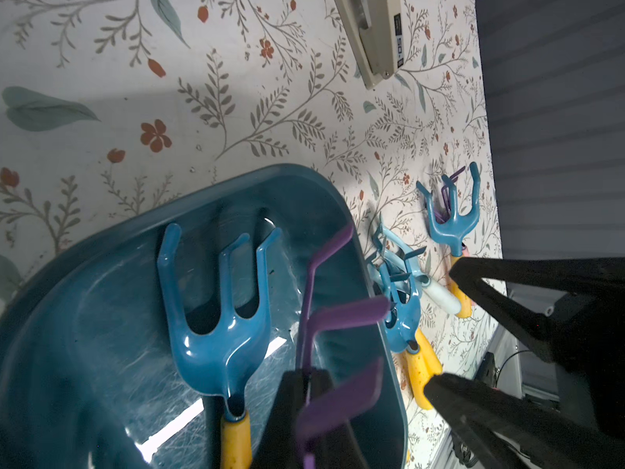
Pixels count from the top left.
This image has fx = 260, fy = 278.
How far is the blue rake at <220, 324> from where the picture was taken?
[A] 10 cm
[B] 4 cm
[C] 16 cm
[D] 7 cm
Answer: [C]
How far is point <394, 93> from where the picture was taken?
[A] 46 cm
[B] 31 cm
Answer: [B]
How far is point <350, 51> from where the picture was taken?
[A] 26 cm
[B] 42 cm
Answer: [A]
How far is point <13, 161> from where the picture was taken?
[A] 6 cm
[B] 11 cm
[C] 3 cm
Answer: [B]
